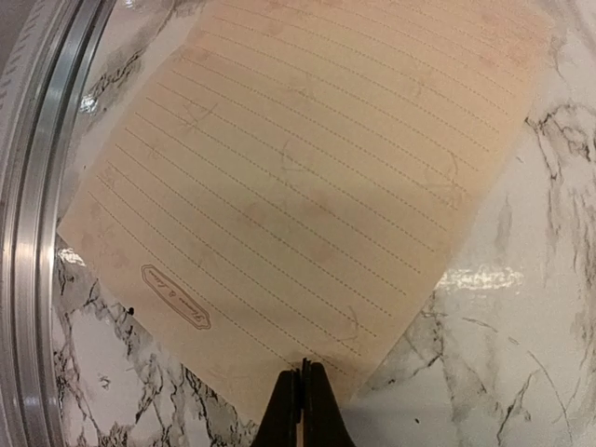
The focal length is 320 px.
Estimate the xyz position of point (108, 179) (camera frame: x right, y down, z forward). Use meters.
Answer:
(-0.078, -0.018, 0.123)

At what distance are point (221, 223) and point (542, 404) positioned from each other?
137mm

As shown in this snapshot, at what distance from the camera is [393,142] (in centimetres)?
10.2

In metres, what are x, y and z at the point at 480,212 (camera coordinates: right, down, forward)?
(0.063, -0.003, 0.094)

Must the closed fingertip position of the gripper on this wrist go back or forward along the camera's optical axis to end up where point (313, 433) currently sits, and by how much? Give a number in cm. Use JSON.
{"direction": "back", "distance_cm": 3.3}

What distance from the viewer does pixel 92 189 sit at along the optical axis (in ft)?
0.407

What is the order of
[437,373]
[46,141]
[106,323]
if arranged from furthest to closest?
[46,141] > [106,323] > [437,373]

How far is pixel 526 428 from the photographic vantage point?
7.8cm

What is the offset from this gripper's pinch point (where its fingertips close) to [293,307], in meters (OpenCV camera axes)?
(0.000, -0.024, 0.007)

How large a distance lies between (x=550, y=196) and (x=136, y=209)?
0.157 m

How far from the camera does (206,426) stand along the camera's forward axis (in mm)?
100

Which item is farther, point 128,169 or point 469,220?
point 128,169

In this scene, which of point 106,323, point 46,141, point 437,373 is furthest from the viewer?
point 46,141

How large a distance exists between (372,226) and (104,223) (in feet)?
0.347

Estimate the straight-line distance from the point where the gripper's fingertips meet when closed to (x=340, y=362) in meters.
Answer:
0.016

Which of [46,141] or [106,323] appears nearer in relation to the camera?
[106,323]

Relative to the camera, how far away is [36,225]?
0.132 meters

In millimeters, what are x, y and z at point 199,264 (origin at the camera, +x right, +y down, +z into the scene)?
(-32, 15, 109)

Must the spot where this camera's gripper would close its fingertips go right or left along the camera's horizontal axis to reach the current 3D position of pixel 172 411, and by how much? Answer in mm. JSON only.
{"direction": "left", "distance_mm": 46}

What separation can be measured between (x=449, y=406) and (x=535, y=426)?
4.1 centimetres

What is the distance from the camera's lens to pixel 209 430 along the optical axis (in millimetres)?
100

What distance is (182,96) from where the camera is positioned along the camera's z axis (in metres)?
0.121

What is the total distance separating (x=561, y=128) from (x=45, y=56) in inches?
11.50

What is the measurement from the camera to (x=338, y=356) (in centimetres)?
9.6

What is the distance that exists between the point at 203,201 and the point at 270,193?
0.025 m

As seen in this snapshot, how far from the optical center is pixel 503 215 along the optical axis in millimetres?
92
